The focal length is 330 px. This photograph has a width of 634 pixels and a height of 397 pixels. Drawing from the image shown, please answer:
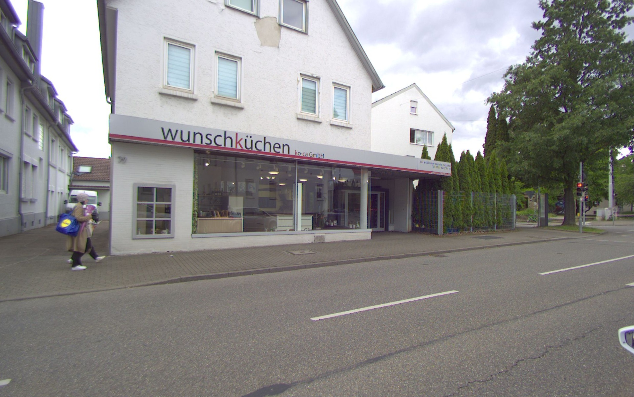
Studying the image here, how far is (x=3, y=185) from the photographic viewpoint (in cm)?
1344

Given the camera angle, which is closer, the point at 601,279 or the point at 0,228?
the point at 601,279

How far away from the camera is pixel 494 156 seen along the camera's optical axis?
22252 mm

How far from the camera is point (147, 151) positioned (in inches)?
362

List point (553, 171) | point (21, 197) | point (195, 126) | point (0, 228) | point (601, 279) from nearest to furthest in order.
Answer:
point (601, 279) < point (195, 126) < point (0, 228) < point (21, 197) < point (553, 171)

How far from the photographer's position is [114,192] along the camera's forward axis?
28.7 feet

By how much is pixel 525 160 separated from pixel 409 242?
16.7m

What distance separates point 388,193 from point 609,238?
10.2 metres

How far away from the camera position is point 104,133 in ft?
26.4

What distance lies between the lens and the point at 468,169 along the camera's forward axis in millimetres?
17586

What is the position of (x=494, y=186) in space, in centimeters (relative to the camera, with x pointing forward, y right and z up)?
(1899, 1024, 82)

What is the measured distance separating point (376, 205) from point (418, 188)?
2411 millimetres

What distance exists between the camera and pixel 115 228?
8.79 meters

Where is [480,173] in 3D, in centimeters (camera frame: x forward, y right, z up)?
(1825, 905, 148)

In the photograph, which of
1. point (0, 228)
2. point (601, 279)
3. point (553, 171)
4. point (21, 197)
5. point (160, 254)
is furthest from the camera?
point (553, 171)

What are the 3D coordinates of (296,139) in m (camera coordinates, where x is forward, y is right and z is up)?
(11.13, -0.80, 2.02)

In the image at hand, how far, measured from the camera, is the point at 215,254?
29.0 ft

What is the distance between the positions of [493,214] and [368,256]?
1271cm

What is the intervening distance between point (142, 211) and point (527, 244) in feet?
45.1

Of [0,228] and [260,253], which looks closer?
[260,253]

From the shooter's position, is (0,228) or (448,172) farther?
(448,172)

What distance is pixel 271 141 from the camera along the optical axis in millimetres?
10702

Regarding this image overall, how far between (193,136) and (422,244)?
28.0 feet
